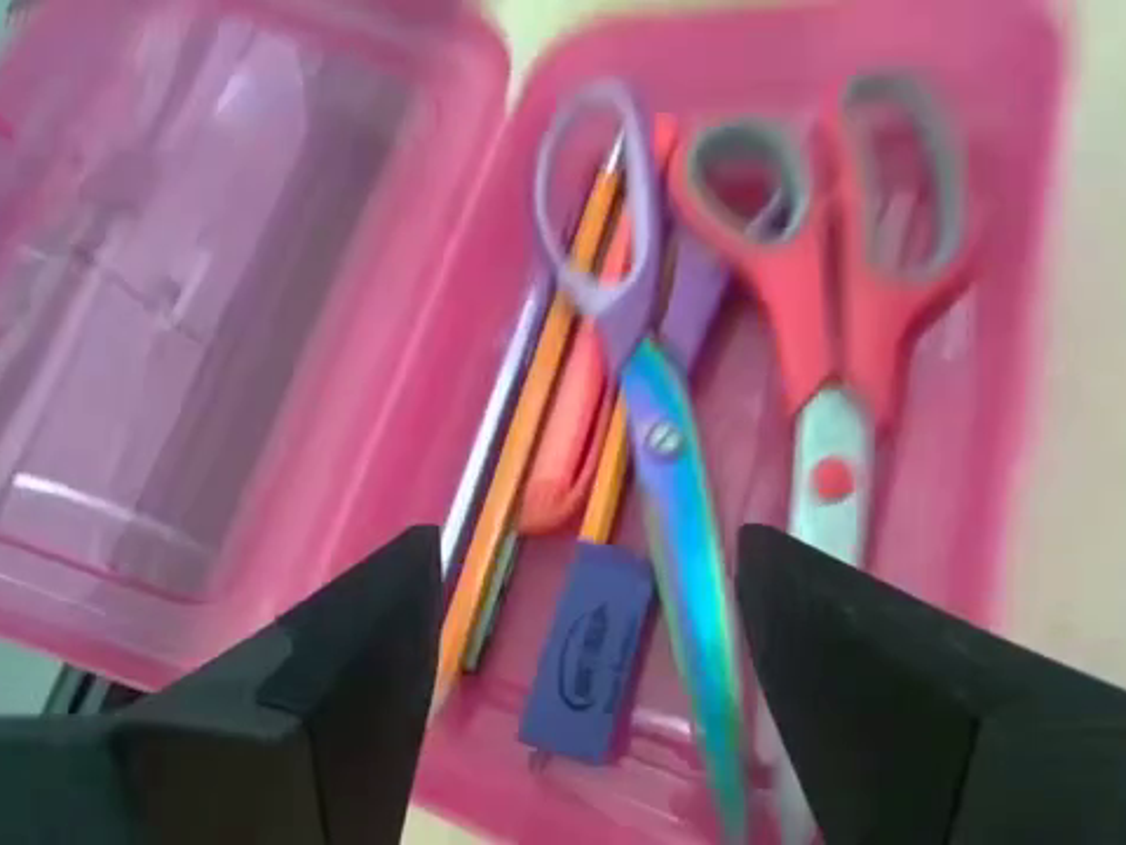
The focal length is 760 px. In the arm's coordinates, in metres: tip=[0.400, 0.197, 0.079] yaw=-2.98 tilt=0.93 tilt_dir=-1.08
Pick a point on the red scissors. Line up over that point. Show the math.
Red scissors: at (850, 315)
Where the gripper would land: (703, 663)
Offset right in the image ≈ 0.047 m
Offset up in the image ≈ 0.075 m
Image right, in the arm's axes = (cos(yaw), sin(yaw)) = (cos(-2.98), sin(-2.98)) = (-0.987, -0.161)
Image up, in the arm's axes = (-sin(yaw), cos(yaw)) = (0.161, -0.987)
Move = offset right × image right + offset up × image up = 0.047 × (-0.987, -0.161) + 0.075 × (0.161, -0.987) = (-0.034, -0.082) m
Goal = tip + move = (0.400, 0.197) + (-0.034, -0.082) = (0.366, 0.115) m
Distance to move = √((-0.034)² + (-0.082)²) = 0.089 m
Lined up to begin with (within 0.02 m)? 0.089 ≥ 0.02, so no
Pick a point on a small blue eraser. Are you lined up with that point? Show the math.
Small blue eraser: at (582, 684)
Where the gripper would land: (703, 663)
Offset right in the image ≈ -0.028 m
Offset up in the image ≈ -0.003 m
Image right, in the arm's axes = (cos(yaw), sin(yaw)) = (cos(-2.98), sin(-2.98)) = (-0.987, -0.161)
Image up, in the arm's axes = (-sin(yaw), cos(yaw)) = (0.161, -0.987)
Move = offset right × image right + offset up × image up = -0.028 × (-0.987, -0.161) + (-0.003) × (0.161, -0.987) = (0.027, 0.007) m
Goal = tip + move = (0.400, 0.197) + (0.027, 0.007) = (0.427, 0.204) m
Distance to move = √(0.027² + 0.007²) = 0.028 m
Lined up (within 0.02 m)? 0.028 ≥ 0.02, so no
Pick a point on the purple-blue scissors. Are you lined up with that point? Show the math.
Purple-blue scissors: at (650, 355)
Where the gripper would land: (703, 663)
Offset right in the image ≈ -0.002 m
Offset up in the image ≈ 0.076 m
Image right, in the arm's axes = (cos(yaw), sin(yaw)) = (cos(-2.98), sin(-2.98)) = (-0.987, -0.161)
Image up, in the arm's axes = (-sin(yaw), cos(yaw)) = (0.161, -0.987)
Move = offset right × image right + offset up × image up = -0.002 × (-0.987, -0.161) + 0.076 × (0.161, -0.987) = (0.014, -0.075) m
Goal = tip + move = (0.400, 0.197) + (0.014, -0.075) = (0.414, 0.122) m
Distance to move = √(0.014² + (-0.075)²) = 0.076 m
Lined up (within 0.02 m)? 0.076 ≥ 0.02, so no
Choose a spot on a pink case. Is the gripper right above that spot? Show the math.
Pink case: at (130, 395)
Where the gripper would land: (703, 663)
Offset right in the image ≈ -0.158 m
Offset up in the image ≈ 0.087 m
Image right, in the arm's axes = (cos(yaw), sin(yaw)) = (cos(-2.98), sin(-2.98)) = (-0.987, -0.161)
Image up, in the arm's axes = (-sin(yaw), cos(yaw)) = (0.161, -0.987)
Move = offset right × image right + offset up × image up = -0.158 × (-0.987, -0.161) + 0.087 × (0.161, -0.987) = (0.170, -0.060) m
Goal = tip + move = (0.400, 0.197) + (0.170, -0.060) = (0.570, 0.137) m
Distance to move = √(0.170² + (-0.060)²) = 0.180 m
Lined up (within 0.02 m)? 0.180 ≥ 0.02, so no
